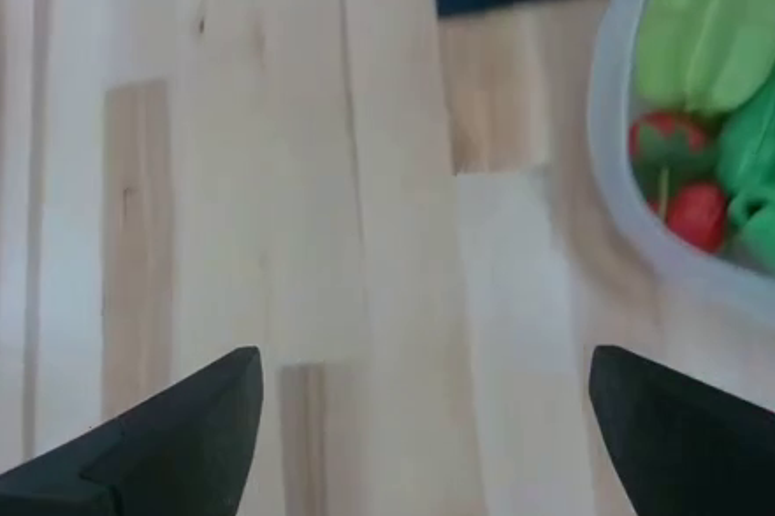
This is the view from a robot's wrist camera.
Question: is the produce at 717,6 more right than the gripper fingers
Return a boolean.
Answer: True

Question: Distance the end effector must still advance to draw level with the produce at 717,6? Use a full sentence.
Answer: In the gripper's forward direction, the gap from the tips to the produce at 717,6 measures 13.1 centimeters.

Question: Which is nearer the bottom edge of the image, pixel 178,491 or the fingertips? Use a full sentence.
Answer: Pixel 178,491 is nearer the bottom of the image than the fingertips.

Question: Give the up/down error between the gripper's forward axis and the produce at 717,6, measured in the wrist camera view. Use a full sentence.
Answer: Relative to where the jaws point in the wrist view, the produce at 717,6 is 7.3 centimeters up.

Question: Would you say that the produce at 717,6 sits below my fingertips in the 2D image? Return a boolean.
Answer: False.

